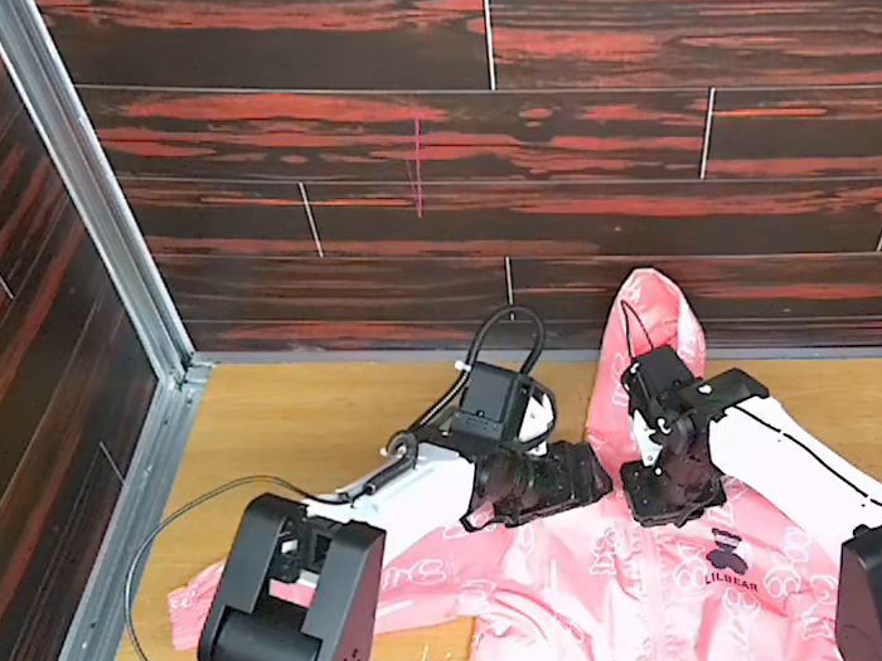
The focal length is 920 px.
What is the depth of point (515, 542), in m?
1.010
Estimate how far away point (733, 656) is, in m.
0.926
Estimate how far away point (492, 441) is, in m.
0.837
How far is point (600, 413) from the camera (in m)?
1.130
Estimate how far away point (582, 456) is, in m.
0.942
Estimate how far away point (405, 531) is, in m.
0.676
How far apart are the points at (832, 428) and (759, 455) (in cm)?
44.8
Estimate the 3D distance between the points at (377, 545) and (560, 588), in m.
0.430
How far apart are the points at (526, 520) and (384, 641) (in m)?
0.199
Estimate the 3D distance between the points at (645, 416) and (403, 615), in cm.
33.1
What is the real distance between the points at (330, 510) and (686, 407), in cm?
32.5
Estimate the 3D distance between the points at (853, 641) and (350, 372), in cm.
77.4
